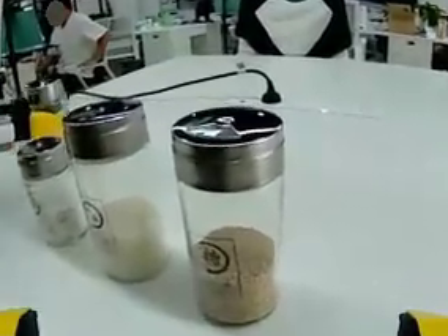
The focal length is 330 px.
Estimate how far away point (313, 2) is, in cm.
122.0
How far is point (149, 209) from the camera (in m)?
0.216
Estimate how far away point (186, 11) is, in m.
5.508
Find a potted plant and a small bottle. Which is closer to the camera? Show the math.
Potted plant: pixel (429, 10), depth: about 235.1 cm
Small bottle: pixel (226, 147), depth: about 14.0 cm
Depths: 14.0 < 235.1
Closer to the camera: small bottle
